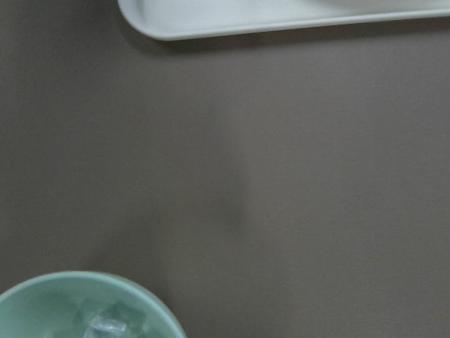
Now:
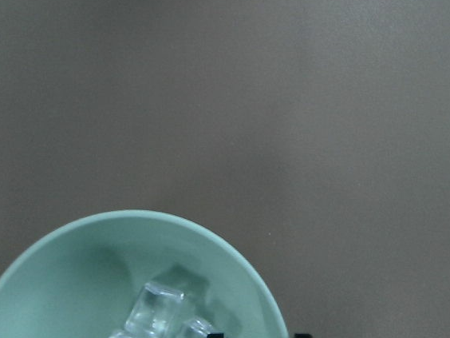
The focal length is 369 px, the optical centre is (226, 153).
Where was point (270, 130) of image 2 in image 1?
[187, 185]
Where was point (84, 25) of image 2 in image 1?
[23, 104]
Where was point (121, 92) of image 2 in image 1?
[59, 161]
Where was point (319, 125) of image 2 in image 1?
[227, 178]
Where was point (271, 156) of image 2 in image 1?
[188, 207]
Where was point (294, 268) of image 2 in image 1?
[212, 300]
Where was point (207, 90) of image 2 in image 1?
[131, 155]
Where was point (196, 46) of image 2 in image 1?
[121, 117]
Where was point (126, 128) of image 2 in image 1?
[65, 192]
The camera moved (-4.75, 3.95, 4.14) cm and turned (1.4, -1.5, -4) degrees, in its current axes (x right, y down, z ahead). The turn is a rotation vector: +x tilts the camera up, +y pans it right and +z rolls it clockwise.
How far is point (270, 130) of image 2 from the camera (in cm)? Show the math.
Match in image 1: (187, 185)
Lens distortion: small
With the camera's turn undone = (187, 185) rotated by (-1.4, 1.5, 4) degrees = (194, 192)
Parallax in x = 194 - 270 = -76 px
Pixels from centre = 194 - 226 = -32 px
Depth = (focal length * move right - pixels from centre * move ahead) / parallax = (369 * (-4.75) - (-32) * 4.14) / (-76) = (-1752.75 - (-132.48)) / (-76) = -1620.27 / (-76) = 21.3 cm
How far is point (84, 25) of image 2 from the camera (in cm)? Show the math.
Match in image 1: (23, 104)
Lens distortion: small
With the camera's turn undone = (23, 104) rotated by (-1.4, 1.5, 4) degrees = (40, 100)
Parallax in y = 100 - 25 = 75 px
Pixels from centre = 100 - 153 = -53 px
Depth = (focal length * move down - pixels from centre * move ahead) / parallax = (369 * 3.95 - (-53) * 4.14) / 75 = (1457.55 - (-219.42)) / 75 = 1676.97 / 75 = 22.4 cm
